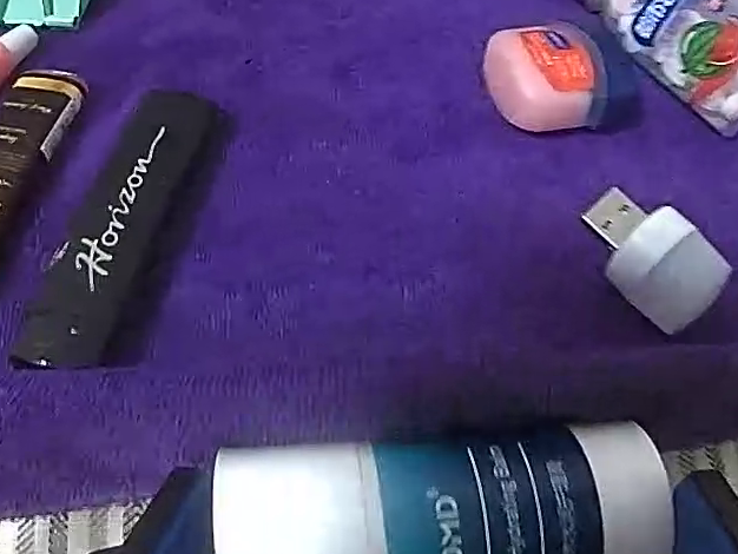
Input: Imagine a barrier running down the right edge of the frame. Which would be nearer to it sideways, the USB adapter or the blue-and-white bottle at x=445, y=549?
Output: the USB adapter
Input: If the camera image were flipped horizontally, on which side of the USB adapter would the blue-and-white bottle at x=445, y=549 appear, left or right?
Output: right
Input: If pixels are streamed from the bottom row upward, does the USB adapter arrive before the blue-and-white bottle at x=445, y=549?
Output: no
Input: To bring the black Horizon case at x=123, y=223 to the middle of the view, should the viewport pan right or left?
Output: left
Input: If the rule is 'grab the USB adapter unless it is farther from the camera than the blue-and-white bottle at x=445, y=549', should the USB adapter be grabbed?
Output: no
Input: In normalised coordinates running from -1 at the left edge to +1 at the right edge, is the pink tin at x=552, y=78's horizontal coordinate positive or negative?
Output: positive
